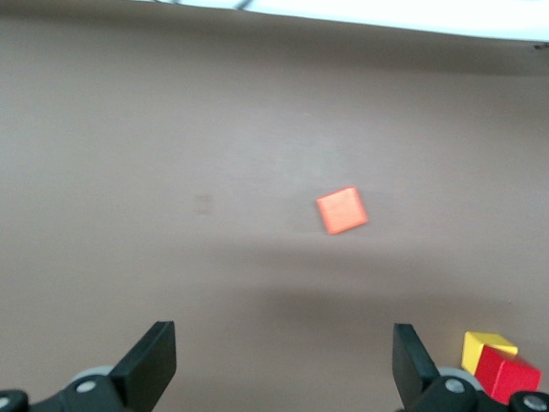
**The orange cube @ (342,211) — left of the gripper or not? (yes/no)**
No

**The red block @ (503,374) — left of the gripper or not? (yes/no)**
No

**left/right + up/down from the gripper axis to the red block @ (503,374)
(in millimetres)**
The gripper should go 234 millimetres right and 169 millimetres down.

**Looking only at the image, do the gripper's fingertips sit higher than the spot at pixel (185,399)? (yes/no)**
Yes.

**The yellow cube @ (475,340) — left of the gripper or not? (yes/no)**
No

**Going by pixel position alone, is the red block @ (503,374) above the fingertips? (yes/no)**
No.

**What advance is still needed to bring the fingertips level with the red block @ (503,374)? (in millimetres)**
Something like 243 millimetres.

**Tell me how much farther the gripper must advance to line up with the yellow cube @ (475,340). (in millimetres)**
Close to 315 millimetres.

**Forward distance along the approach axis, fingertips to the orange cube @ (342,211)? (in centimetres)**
31.7 centimetres or so.

